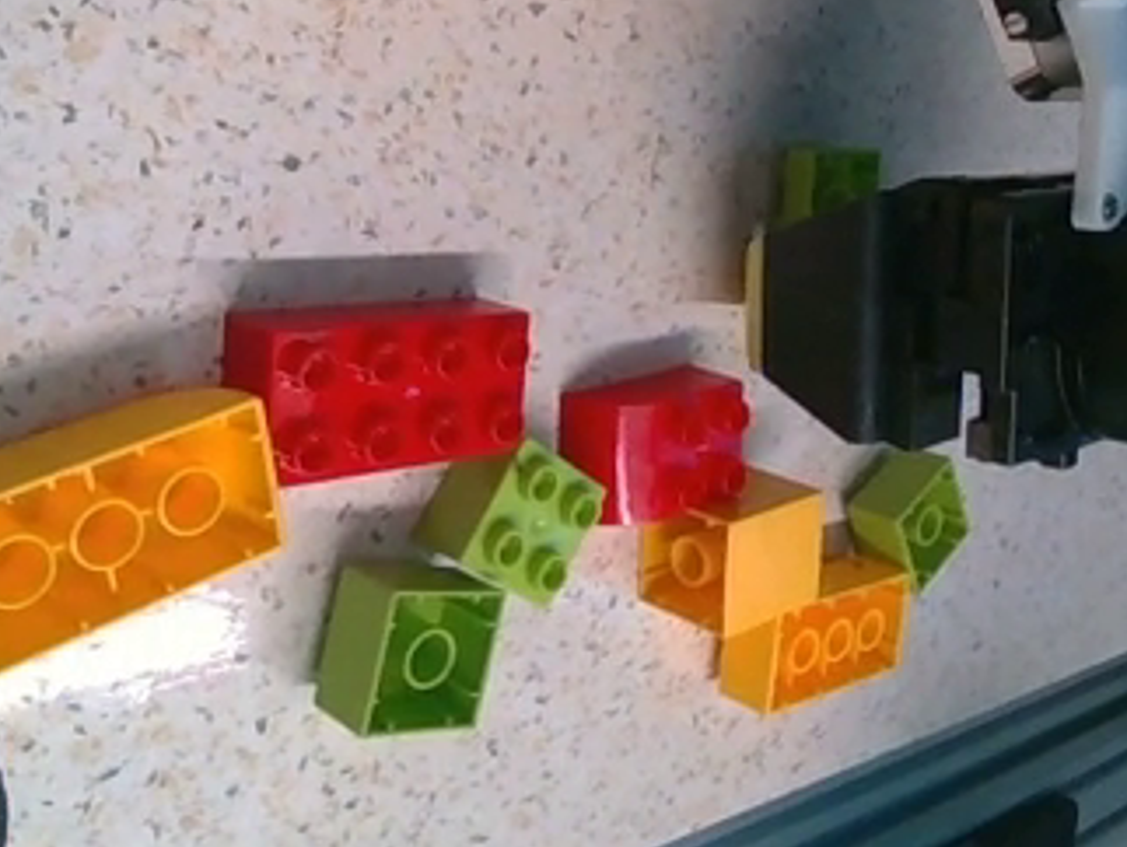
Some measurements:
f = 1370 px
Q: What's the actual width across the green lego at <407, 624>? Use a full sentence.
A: Edge to edge, the green lego at <407, 624> spans 36 mm.
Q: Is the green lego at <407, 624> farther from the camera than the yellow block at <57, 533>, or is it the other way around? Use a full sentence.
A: For the green lego at <407, 624> versus the yellow block at <57, 533>, the deeper object is the green lego.
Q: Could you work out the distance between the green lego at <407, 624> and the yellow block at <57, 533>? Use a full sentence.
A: Measured in 3D, the distance from the green lego at <407, 624> to the yellow block at <57, 533> is 82 mm.
